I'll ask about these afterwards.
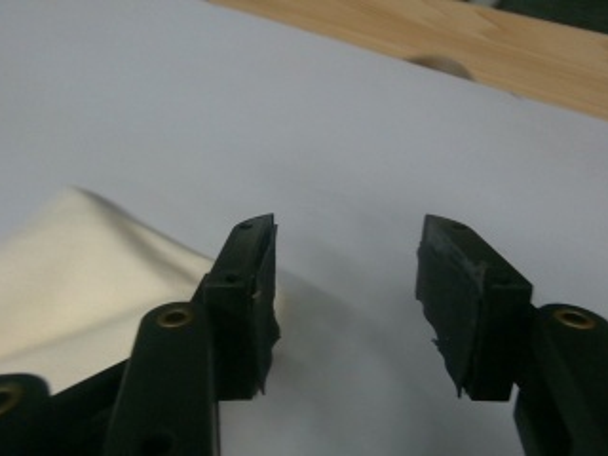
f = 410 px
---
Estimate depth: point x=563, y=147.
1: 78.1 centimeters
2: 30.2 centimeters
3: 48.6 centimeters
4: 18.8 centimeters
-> 4
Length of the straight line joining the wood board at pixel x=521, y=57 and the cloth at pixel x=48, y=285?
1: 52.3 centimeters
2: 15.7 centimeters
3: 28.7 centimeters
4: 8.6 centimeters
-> 3
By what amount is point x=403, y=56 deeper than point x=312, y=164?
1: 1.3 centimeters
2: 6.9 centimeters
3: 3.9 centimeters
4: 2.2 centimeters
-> 2
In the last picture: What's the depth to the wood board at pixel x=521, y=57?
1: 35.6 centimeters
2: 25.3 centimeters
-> 2
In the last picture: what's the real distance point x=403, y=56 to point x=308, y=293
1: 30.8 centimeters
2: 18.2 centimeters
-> 2
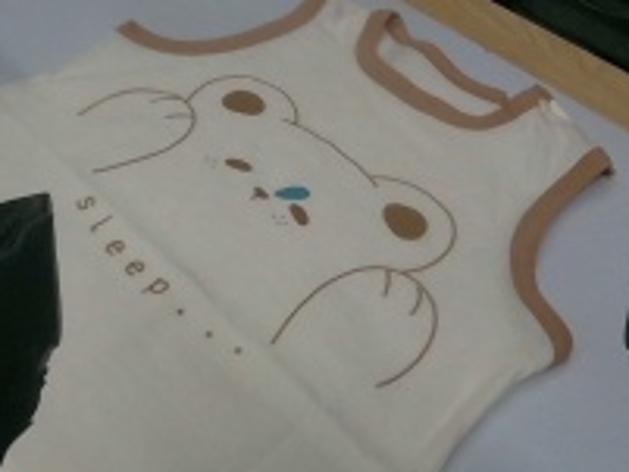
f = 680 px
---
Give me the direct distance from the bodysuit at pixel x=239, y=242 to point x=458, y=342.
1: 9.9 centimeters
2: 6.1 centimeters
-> 1
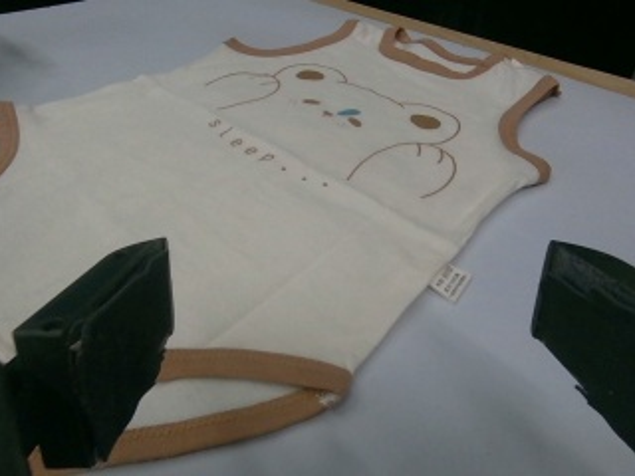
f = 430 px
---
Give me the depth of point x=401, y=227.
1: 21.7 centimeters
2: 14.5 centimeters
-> 1
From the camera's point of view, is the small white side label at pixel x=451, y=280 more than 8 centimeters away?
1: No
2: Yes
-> 2
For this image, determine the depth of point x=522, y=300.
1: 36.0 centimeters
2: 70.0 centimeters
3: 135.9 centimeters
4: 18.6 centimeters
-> 4
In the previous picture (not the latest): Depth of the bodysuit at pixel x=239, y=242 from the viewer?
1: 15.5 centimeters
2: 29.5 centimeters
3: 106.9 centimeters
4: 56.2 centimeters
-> 2
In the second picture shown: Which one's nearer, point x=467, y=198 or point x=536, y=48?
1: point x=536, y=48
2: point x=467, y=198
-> 2
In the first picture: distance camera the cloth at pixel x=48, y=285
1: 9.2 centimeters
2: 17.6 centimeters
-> 2
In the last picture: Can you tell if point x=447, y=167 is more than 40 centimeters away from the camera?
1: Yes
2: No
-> 2
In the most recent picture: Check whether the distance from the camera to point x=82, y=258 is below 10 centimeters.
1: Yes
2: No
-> 2
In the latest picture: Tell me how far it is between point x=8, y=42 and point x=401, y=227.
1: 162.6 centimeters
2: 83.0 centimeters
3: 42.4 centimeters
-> 3
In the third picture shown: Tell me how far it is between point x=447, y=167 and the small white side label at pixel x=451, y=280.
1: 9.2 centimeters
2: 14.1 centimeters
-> 1
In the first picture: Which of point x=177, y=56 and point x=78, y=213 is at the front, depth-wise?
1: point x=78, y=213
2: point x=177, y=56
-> 1
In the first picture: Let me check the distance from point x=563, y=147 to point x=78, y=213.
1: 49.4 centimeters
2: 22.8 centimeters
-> 2
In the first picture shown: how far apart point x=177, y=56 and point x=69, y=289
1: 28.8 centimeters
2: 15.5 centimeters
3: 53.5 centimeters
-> 2
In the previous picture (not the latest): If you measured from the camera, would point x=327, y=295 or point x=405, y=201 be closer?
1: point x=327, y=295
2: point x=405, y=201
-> 1
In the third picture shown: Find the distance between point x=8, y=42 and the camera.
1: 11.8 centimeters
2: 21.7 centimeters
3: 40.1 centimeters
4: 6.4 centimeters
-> 3
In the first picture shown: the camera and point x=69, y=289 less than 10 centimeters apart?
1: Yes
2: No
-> 2
